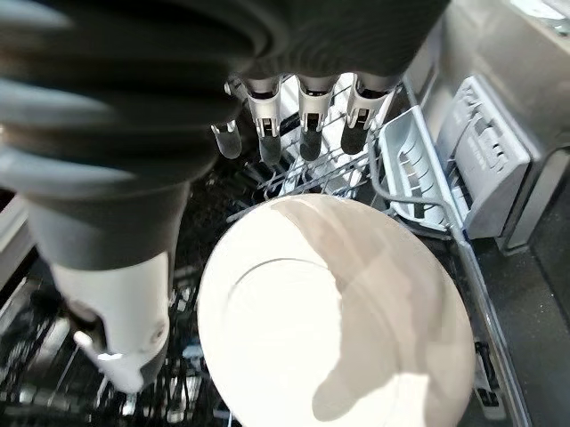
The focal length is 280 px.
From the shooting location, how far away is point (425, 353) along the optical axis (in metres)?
0.141

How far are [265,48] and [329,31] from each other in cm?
1.4

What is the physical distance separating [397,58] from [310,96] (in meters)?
0.062

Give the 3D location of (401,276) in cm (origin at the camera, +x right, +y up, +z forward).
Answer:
(5.4, -2.0, 11.6)

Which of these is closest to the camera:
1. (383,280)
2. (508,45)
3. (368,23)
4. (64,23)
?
(64,23)

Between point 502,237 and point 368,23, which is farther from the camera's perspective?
point 502,237

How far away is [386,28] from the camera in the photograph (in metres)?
0.063

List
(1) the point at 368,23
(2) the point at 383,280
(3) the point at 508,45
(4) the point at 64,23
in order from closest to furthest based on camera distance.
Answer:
(4) the point at 64,23
(1) the point at 368,23
(2) the point at 383,280
(3) the point at 508,45

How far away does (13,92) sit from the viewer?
0.124 feet

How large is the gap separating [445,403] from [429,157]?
264 millimetres

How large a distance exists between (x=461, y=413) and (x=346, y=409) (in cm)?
5.5

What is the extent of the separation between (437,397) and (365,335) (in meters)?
0.048

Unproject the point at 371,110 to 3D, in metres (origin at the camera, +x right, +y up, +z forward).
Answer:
(0.044, 0.051, 0.123)

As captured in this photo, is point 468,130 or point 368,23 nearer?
point 368,23

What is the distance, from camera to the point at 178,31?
0.043m

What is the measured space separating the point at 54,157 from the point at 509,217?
12.59 inches

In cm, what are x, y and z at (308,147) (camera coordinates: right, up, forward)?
(2.3, 4.9, 17.1)

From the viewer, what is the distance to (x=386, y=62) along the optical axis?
73 mm

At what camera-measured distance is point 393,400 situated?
0.469 ft

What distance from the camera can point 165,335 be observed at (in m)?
0.078

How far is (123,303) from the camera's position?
0.062 m

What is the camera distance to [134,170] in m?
0.049

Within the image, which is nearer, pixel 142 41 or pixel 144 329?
pixel 142 41
